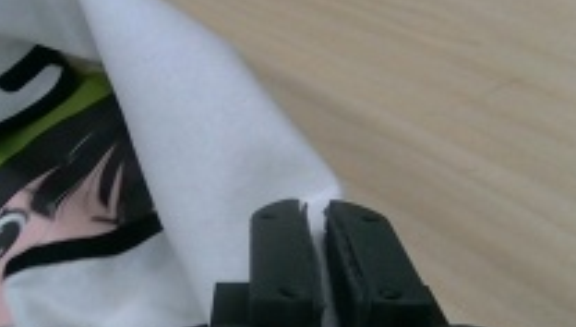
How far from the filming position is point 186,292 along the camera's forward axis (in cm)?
18.7

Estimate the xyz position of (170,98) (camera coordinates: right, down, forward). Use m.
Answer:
(-0.021, -0.011, 0.105)

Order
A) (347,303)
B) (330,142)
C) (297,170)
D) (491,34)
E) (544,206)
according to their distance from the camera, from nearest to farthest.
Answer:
(347,303), (297,170), (544,206), (330,142), (491,34)

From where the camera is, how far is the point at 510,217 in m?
0.188

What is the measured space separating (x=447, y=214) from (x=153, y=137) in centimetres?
11.5

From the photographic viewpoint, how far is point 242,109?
0.101 m

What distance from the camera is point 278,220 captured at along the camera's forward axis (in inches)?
3.56

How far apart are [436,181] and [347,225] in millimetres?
116

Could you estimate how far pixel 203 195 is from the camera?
0.319 ft

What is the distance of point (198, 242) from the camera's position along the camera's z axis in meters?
0.097

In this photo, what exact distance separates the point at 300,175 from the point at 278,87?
0.153 metres

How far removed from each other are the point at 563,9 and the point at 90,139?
0.195m

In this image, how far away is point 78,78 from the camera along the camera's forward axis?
27.4 cm

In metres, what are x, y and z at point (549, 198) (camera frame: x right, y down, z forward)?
(0.081, 0.011, 0.190)

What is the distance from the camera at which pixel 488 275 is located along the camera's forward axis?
176 millimetres

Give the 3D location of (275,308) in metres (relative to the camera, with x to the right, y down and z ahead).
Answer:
(-0.002, 0.018, 0.072)

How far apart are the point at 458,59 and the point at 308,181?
0.157 meters

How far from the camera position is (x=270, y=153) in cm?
9.9

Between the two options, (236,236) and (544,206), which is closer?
(236,236)

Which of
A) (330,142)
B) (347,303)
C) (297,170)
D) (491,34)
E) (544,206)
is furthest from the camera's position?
(491,34)

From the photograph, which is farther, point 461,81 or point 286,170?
point 461,81

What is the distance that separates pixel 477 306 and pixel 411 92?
91mm
